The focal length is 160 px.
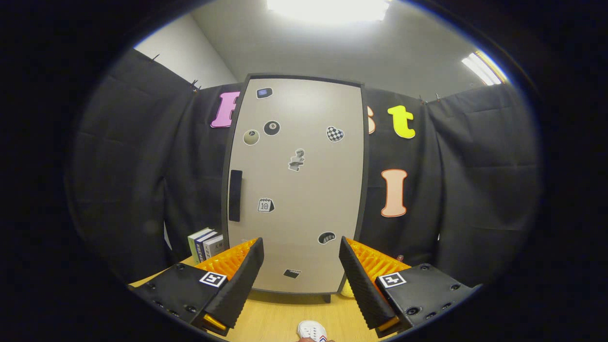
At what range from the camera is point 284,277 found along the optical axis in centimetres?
39.4

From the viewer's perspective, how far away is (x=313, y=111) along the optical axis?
413 mm

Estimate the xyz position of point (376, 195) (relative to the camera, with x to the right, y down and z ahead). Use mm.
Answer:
(444, 169, 896)

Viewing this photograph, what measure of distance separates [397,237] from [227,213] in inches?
39.51

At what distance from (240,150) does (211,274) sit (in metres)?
0.374

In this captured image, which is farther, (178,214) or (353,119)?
(178,214)

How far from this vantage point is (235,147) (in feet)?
1.289

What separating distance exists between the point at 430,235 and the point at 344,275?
829mm

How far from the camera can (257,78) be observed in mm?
413

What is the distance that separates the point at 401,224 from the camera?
833 mm

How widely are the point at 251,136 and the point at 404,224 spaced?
101.9 cm

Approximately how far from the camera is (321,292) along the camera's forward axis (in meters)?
0.404

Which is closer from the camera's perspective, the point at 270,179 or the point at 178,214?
the point at 270,179

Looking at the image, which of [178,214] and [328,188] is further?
[178,214]

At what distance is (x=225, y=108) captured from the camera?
910mm

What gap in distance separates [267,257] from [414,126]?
1.190 m

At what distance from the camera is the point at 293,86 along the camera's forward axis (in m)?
0.416

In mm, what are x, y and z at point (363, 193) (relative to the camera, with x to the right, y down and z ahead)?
(161, 67, 406)

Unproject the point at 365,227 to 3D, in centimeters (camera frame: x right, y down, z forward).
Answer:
(39.3, 41.0, 90.1)

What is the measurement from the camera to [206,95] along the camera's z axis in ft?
3.050

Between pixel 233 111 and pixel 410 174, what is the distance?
1235mm
